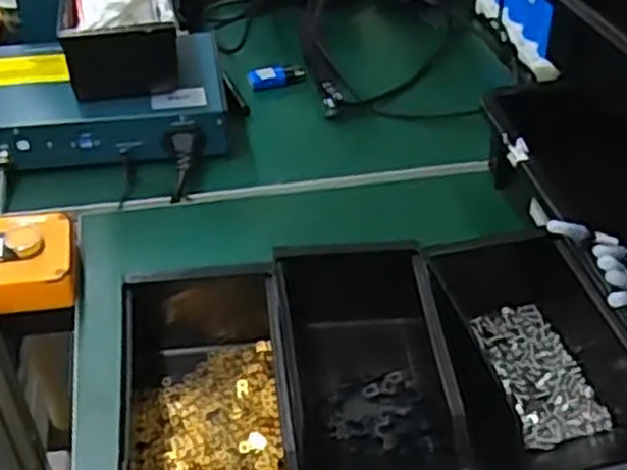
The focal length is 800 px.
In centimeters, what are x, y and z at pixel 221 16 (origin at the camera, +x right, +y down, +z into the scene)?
(-10.6, -25.2, 91.7)

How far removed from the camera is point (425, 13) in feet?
3.133

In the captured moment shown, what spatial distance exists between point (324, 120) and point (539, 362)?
0.349m

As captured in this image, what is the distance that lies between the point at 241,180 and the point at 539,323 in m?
0.287

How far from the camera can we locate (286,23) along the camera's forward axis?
95.3 cm

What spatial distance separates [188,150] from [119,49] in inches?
4.47

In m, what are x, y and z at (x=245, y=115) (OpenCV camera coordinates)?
(-0.070, -0.122, 0.819)

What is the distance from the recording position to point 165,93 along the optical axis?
2.473 ft

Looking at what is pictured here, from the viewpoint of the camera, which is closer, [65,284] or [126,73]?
[65,284]

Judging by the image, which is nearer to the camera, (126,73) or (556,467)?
(556,467)

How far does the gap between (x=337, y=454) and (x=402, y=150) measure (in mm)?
347

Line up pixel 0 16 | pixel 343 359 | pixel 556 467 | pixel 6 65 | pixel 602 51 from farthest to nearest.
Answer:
1. pixel 0 16
2. pixel 6 65
3. pixel 602 51
4. pixel 343 359
5. pixel 556 467

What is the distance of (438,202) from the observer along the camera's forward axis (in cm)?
72.1

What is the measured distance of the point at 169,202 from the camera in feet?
2.363

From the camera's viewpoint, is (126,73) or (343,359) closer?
(343,359)

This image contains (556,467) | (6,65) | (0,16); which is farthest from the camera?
(0,16)

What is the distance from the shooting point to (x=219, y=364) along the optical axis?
0.585m

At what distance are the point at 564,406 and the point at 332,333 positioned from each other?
0.548ft

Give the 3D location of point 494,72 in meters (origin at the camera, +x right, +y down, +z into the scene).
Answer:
(0.187, -0.168, 0.838)

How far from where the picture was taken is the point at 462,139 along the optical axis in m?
0.778

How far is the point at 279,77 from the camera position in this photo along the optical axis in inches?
33.76

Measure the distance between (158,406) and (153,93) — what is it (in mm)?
322

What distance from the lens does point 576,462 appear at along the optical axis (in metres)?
0.537
